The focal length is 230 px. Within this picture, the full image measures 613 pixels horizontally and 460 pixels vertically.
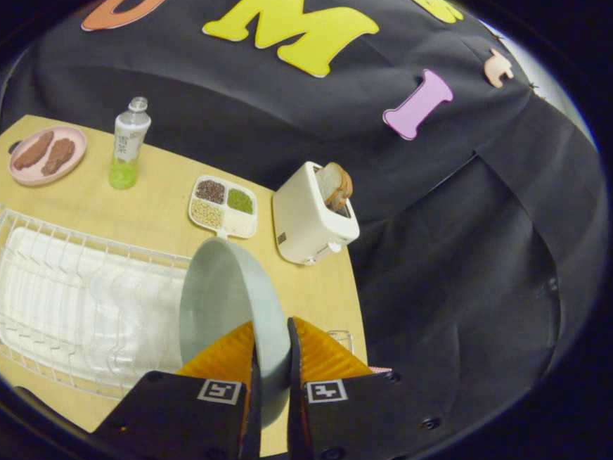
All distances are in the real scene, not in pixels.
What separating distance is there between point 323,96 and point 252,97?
0.19 m

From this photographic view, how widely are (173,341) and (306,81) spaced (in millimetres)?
700

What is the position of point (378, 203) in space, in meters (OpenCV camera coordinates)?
(0.307, -0.127, 0.923)

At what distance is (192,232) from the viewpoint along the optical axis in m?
0.43

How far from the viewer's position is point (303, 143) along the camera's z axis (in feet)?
2.06

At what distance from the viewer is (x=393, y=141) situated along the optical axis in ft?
2.15

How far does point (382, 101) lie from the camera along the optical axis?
1.738ft

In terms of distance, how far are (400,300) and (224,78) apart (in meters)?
1.05

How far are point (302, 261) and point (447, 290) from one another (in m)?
0.59

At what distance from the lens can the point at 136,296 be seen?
0.900ft

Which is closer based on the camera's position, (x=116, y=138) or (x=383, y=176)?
(x=116, y=138)

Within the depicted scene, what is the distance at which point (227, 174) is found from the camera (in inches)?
24.29

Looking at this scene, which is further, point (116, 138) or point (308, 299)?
point (308, 299)

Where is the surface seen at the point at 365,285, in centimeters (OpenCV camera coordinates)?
(27.9, 29.5, 100.5)

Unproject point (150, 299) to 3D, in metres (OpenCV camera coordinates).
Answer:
(-0.253, 0.132, 0.290)

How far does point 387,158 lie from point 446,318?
0.69 metres

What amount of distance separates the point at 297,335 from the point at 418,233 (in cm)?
90.5

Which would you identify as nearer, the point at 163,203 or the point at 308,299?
the point at 163,203

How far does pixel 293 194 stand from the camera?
538 millimetres

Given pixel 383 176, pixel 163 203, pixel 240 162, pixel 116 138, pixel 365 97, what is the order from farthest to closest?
pixel 383 176 > pixel 240 162 > pixel 365 97 > pixel 163 203 > pixel 116 138

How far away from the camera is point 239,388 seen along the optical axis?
5.9 centimetres

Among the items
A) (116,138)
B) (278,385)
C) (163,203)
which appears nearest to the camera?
(278,385)

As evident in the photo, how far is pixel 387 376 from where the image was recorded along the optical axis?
0.215 ft
